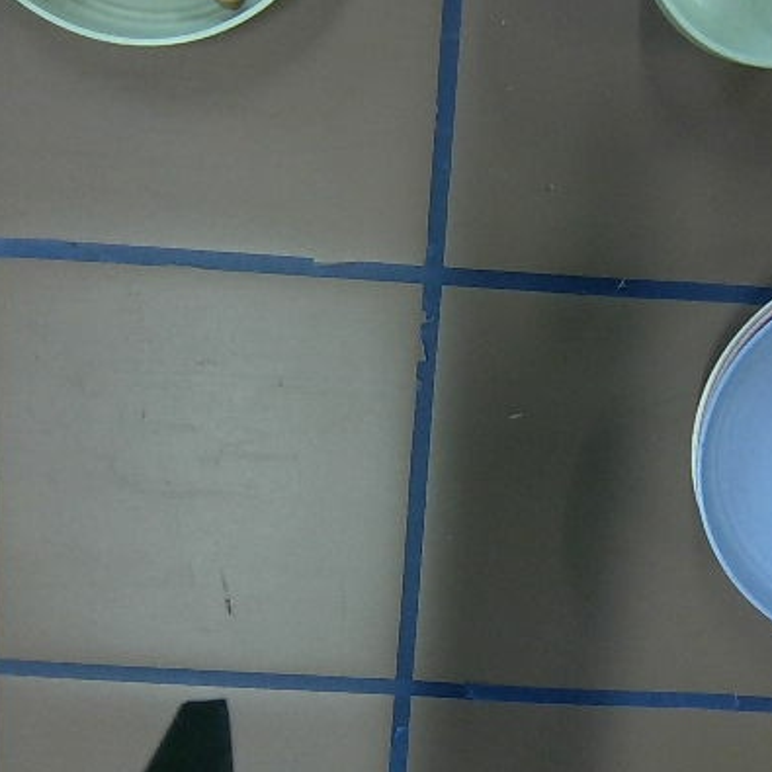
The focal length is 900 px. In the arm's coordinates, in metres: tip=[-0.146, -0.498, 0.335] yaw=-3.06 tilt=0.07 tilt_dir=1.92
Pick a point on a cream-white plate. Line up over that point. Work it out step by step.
Cream-white plate: pixel (106, 6)
Going straight down, the gripper lands at: (442, 385)
Error right in the picture ≈ -0.169 m
Error up in the picture ≈ 0.196 m
Picture right, in the arm's axes = (cos(yaw), sin(yaw)) = (cos(-3.06), sin(-3.06)) = (-0.997, -0.082)
Picture up, in the arm's axes = (-sin(yaw), cos(yaw)) = (0.082, -0.997)
Move = error right × picture right + error up × picture up = -0.169 × (-0.997, -0.082) + 0.196 × (0.082, -0.997) = (0.185, -0.182) m
Goal = tip + move = (-0.146, -0.498) + (0.185, -0.182) = (0.039, -0.680) m
Distance to move = √(0.185² + (-0.182)²) = 0.260 m
Lined up before the move (within 0.02 m)? 0.260 ≥ 0.02, so no
